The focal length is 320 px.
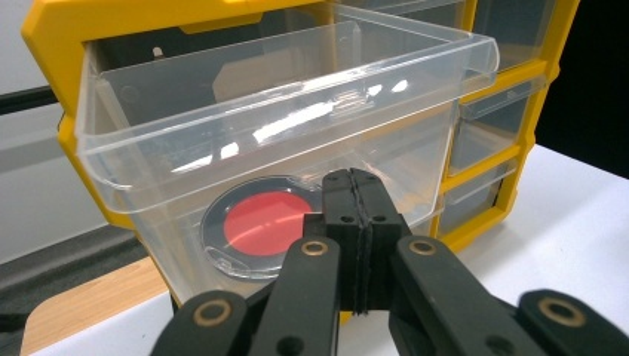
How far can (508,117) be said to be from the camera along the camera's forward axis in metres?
0.332

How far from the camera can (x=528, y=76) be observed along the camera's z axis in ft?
1.012

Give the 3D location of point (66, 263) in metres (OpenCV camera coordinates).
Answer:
(-1.028, 0.352, 1.316)

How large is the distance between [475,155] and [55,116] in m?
1.328

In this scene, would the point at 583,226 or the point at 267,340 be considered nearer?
the point at 267,340

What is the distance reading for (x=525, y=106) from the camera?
0.341 meters

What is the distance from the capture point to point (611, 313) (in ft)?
1.055

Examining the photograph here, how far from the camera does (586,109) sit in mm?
873

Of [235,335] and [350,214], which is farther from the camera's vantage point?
[350,214]

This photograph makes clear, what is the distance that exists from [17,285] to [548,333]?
5.707ft

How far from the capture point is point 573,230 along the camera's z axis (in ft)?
1.342

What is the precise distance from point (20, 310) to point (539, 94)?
164.2cm

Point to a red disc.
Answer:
(267, 223)

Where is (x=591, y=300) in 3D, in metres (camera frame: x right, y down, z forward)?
(0.288, 0.128, 0.334)

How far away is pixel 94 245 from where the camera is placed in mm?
1343

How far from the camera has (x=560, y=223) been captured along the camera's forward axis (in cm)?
42.2
